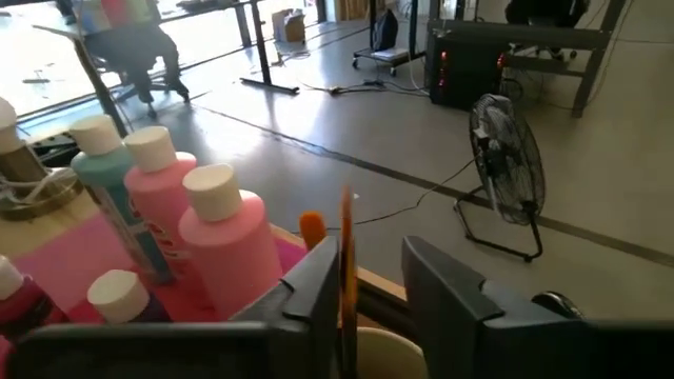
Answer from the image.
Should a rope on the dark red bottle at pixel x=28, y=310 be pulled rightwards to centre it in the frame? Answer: Yes
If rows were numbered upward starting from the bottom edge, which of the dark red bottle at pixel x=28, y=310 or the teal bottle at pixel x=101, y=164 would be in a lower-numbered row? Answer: The dark red bottle
